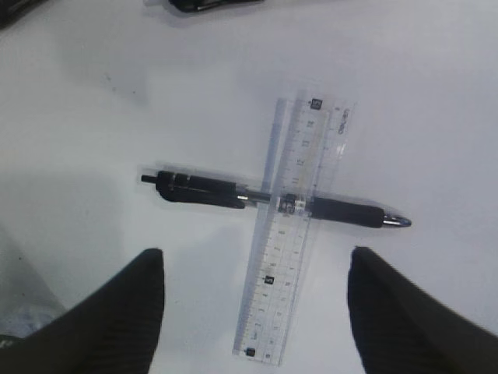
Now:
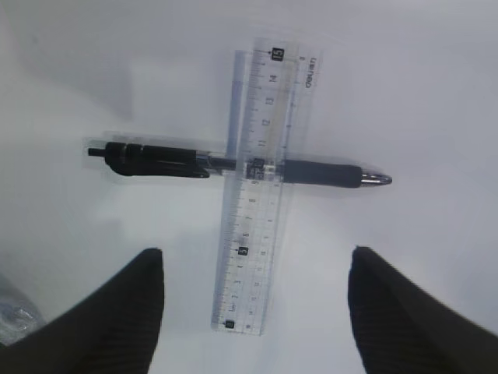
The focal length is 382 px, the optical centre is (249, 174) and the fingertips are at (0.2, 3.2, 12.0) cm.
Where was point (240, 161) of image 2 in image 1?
[274, 195]
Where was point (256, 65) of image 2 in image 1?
[297, 112]
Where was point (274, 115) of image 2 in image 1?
[308, 156]
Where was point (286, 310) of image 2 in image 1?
[305, 342]
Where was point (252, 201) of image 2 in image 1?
[281, 233]
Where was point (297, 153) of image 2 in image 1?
[326, 192]
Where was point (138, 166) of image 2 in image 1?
[183, 194]
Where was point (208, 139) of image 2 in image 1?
[247, 174]
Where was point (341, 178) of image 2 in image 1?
[364, 218]
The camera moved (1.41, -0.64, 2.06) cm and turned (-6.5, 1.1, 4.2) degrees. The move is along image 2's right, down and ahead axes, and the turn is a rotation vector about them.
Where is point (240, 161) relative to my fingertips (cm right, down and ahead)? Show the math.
In image 1: (274, 195)
Lens distortion: small
Without the rotation = (274, 195) rotated by (6.5, -1.1, -4.2) degrees = (267, 150)
Parallax in x = 267 - 240 = 27 px
Pixels from centre = 267 - 249 = 18 px
Depth = (focal length * move right - pixels from centre * move ahead) / parallax = (382 * 1.41 - 18 * 2.06) / 27 = (538.62 - 37.08) / 27 = 501.54 / 27 = 18.6 cm
Right of the camera = (x - centre x) * depth / focal length = (240 - 249) * 18.6 / 382 = -0.4 cm
Down from the camera = (y - centre y) * depth / focal length = (161 - 174) * 18.6 / 382 = -0.6 cm
Offset = (right, down, depth) - fingertips = (-0.4, -0.6, 18.6) - (0.2, 3.2, 12.0) = (-0.6, -3.8, 6.6) cm
If I closed now, would that point be between the fingertips? no
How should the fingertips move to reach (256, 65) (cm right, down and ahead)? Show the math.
In image 1: (297, 112)
Lens distortion: small
Without the rotation = (297, 112) rotated by (6.5, -1.1, -4.2) degrees = (284, 64)
Parallax in x = 284 - 256 = 28 px
Pixels from centre = 284 - 249 = 35 px
Depth = (focal length * move right - pixels from centre * move ahead) / parallax = (382 * 1.41 - 35 * 2.06) / 28 = (538.62 - 72.1) / 28 = 466.52 / 28 = 16.7 cm
Right of the camera = (x - centre x) * depth / focal length = (256 - 249) * 16.7 / 382 = 0.3 cm
Down from the camera = (y - centre y) * depth / focal length = (65 - 174) * 16.7 / 382 = -4.8 cm
Offset = (right, down, depth) - fingertips = (0.3, -4.8, 16.7) - (0.2, 3.2, 12.0) = (0.1, -8.0, 4.7) cm
If I closed now, would that point be between the fingertips? no
